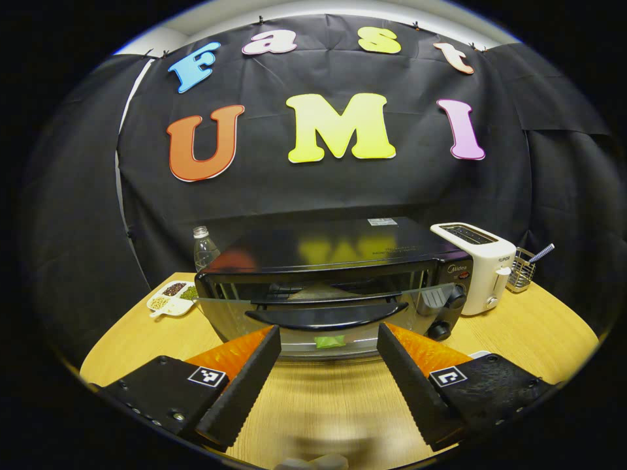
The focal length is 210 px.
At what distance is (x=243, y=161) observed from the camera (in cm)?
56.1

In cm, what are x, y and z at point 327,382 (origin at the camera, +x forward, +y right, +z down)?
(21.6, 1.3, 22.8)

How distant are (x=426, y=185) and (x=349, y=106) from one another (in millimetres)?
370

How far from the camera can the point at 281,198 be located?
0.577 metres

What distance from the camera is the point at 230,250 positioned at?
265 millimetres

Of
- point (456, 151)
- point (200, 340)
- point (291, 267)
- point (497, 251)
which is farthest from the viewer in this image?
point (456, 151)

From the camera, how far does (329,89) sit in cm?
52.0

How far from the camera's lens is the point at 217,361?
0.084m

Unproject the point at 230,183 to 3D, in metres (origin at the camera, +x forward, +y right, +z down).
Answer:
(0.572, -0.249, -0.173)

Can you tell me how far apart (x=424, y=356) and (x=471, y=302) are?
0.952 feet

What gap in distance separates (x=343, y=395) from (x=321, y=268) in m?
0.201

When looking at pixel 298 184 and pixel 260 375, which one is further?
pixel 298 184

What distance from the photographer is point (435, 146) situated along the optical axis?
0.521 m

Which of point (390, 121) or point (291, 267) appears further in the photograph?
point (390, 121)

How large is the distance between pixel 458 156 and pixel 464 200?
0.568 ft

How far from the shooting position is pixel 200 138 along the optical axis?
543 mm

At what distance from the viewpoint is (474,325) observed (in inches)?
10.00

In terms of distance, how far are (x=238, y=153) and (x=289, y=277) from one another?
1.738 feet

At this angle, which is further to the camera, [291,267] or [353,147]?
[353,147]

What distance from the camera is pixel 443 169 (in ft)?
1.751

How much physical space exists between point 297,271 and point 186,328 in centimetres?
33.4

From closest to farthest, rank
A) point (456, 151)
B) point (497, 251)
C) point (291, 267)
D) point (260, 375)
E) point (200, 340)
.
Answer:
point (260, 375) → point (291, 267) → point (497, 251) → point (200, 340) → point (456, 151)

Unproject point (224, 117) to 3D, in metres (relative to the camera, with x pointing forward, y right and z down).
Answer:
(0.534, -0.302, -0.432)
